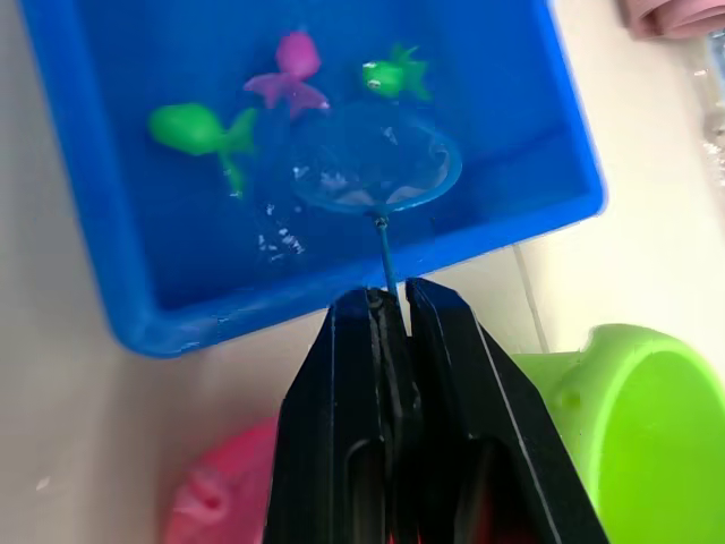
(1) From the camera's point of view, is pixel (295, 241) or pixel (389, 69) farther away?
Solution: pixel (389, 69)
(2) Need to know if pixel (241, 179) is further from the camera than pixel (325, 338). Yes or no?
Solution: yes
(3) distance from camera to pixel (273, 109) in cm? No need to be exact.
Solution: 20
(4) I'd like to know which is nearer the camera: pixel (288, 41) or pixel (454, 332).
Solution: pixel (454, 332)
